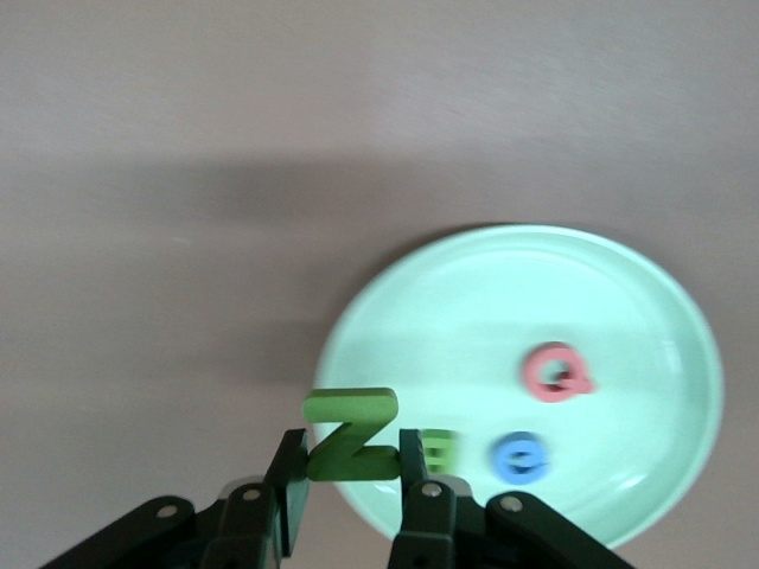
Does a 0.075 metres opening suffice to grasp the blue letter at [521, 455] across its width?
yes
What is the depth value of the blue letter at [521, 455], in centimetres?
25.6 centimetres
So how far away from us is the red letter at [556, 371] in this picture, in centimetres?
24.5 centimetres
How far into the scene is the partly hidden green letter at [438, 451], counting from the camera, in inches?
10.3 inches
